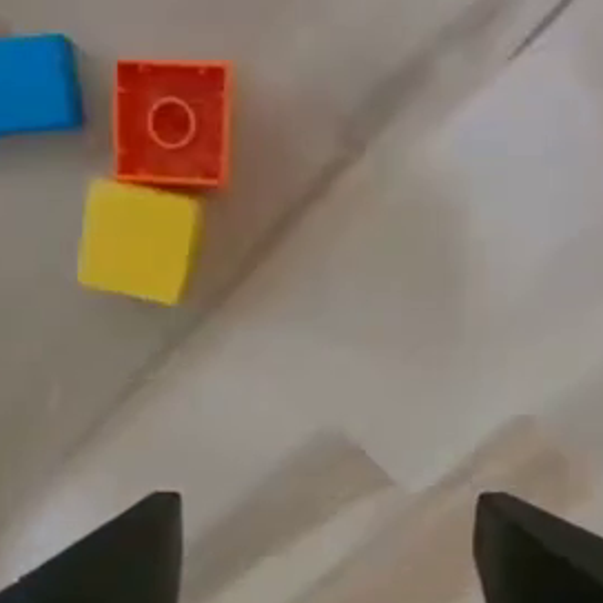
With the gripper camera view in mind, would the orange studded block at 174,92 be narrower than 43mm?
A: No
B: Yes
B
To be centred horizontally in the shot, must the yellow cube at 142,220 move to the right or to the left?
A: left
B: right
B
Looking at the gripper camera image, is the yellow cube at 142,220 narrower than 14mm?
A: Yes
B: No
B
Which side of the image should the orange studded block at 174,92 move toward to become horizontally centred?
A: right
B: left
A
Relative to the photo, should the yellow cube at 142,220 be pushed down or up so it arrives at the orange studded block at 174,92?
A: up
B: down
A
